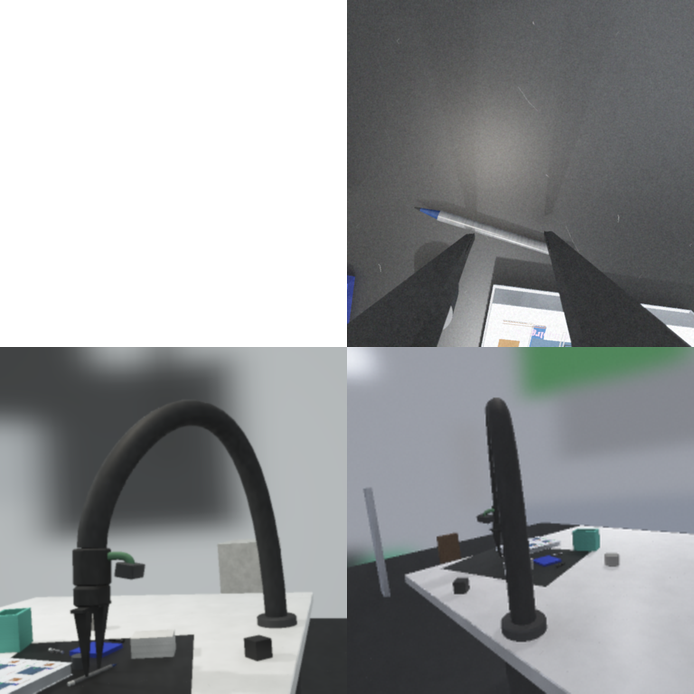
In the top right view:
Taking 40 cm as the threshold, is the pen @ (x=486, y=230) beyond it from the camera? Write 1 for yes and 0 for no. 0
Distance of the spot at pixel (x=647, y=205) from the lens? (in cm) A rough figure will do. Maybe 17 cm.
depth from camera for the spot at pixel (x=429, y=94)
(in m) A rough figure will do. Roughly 0.15 m.
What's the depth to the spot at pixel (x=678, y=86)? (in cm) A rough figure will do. About 16 cm.
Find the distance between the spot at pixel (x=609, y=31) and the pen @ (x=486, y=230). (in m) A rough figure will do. 0.15 m or so.
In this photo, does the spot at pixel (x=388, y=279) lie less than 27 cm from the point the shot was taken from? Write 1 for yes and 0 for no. 1
